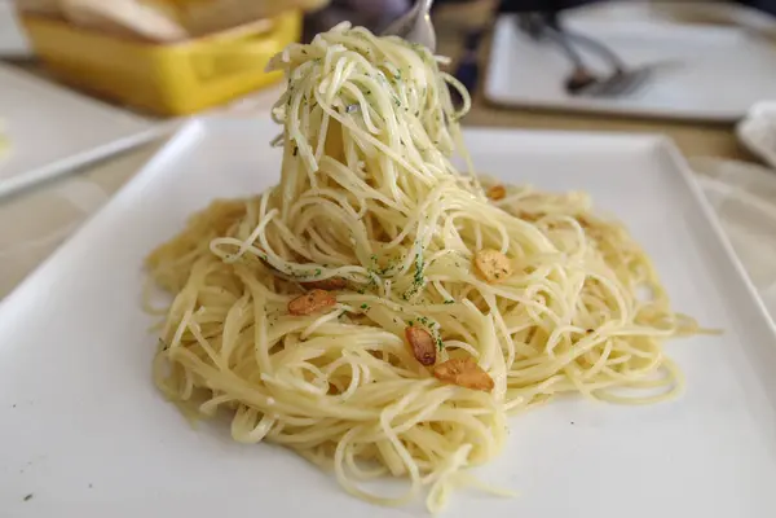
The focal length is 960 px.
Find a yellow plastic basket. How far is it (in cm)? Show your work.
Location: (164, 64)
Endpoints: (38, 53), (294, 40)
Size in pixels = sqrt((294 - 38)**2 + (53 - 40)**2) = 256 px
True size ~ 20.0 cm
Depth = focal length * true size / size in pixels = 960 * 20.0 / 256 = 75.0 cm
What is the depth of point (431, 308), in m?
0.493
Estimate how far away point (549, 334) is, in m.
0.504
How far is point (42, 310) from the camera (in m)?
0.508
